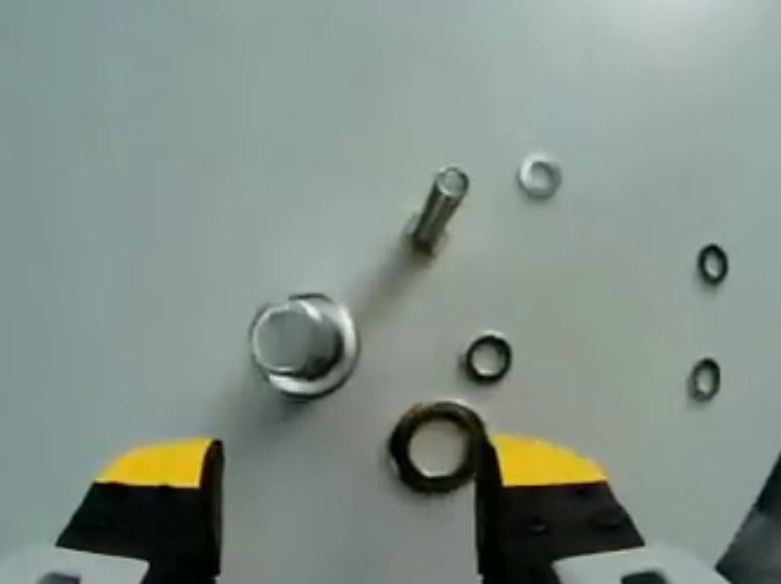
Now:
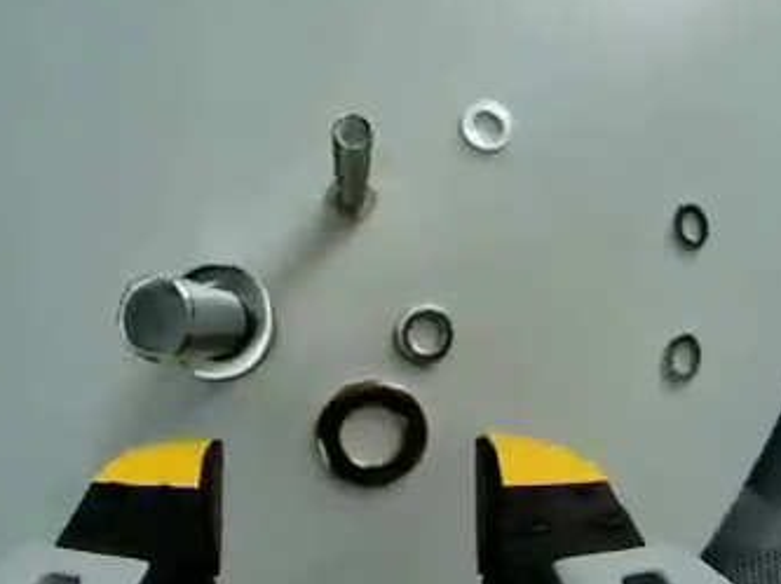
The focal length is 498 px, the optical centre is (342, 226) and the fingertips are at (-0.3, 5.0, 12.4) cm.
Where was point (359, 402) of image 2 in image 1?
[427, 418]
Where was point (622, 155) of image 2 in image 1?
[654, 201]
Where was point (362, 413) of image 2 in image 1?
[430, 427]
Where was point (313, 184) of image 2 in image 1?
[390, 223]
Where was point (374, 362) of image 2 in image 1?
[441, 382]
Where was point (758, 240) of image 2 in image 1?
[772, 275]
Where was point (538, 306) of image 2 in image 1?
[582, 334]
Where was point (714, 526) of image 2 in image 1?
[727, 537]
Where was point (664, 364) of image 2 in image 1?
[690, 385]
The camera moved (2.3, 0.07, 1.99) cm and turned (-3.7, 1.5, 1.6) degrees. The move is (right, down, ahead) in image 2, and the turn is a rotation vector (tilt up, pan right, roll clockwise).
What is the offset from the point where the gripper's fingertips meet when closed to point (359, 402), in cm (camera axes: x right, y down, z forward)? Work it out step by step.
Same point in image 1: (427, 418)
Lens distortion: too large to triangulate
Estimated depth ≈ 15.5 cm
Right of the camera ≈ 0.6 cm
Down from the camera ≈ 5.7 cm
From the fingertips = (right, down, depth) - fingertips = (0.6, 5.7, 15.5) - (-0.3, 5.0, 12.4) = (0.9, 0.7, 3.1) cm
Between the fingers? no
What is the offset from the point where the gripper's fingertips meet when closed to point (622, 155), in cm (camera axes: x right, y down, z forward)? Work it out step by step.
Same point in image 1: (654, 201)
Lens distortion: too large to triangulate
Estimated depth ≈ 17.6 cm
Right of the camera ≈ 11.3 cm
Down from the camera ≈ -2.8 cm
From the fingertips = (right, down, depth) - fingertips = (11.3, -2.8, 17.6) - (-0.3, 5.0, 12.4) = (11.6, -7.8, 5.2) cm
Between the fingers? no
